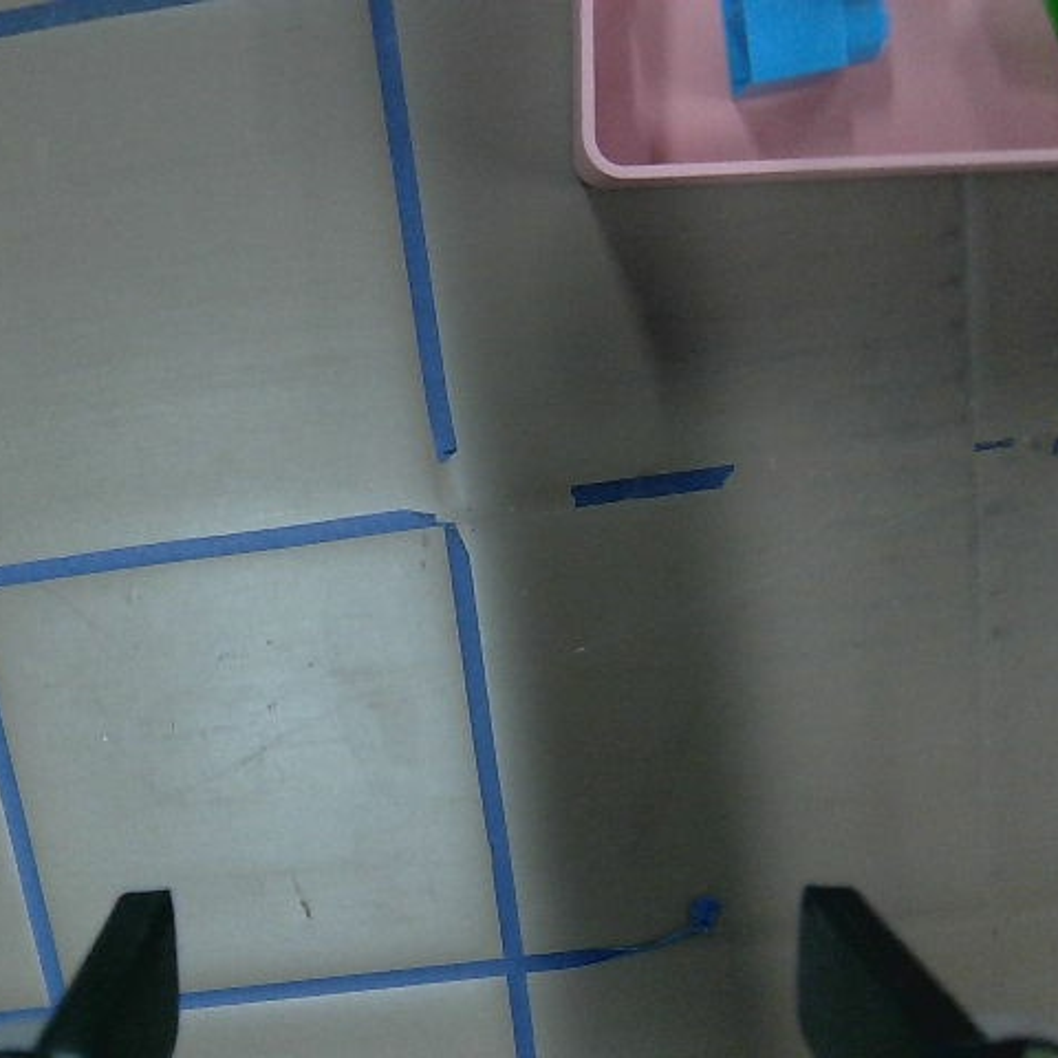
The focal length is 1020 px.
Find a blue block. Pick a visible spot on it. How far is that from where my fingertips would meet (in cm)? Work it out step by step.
Where the fingertips would meet: pixel (492, 898), depth ≈ 16.0 cm
Blue block: pixel (783, 42), depth ≈ 40.1 cm
Forward = object depth − fingertip depth = 40.1 − 16.0 = 24.1 cm
Right of the fingertips ≈ 13.3 cm
Down from the fingertips ≈ -25.0 cm
Total distance = √(forward² + right² + down²) = √(24.1² + 13.3² + (-25.0)²) = 37.2 cm
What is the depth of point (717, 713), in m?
0.495
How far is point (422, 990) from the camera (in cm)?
53.1
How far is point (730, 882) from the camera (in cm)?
51.3
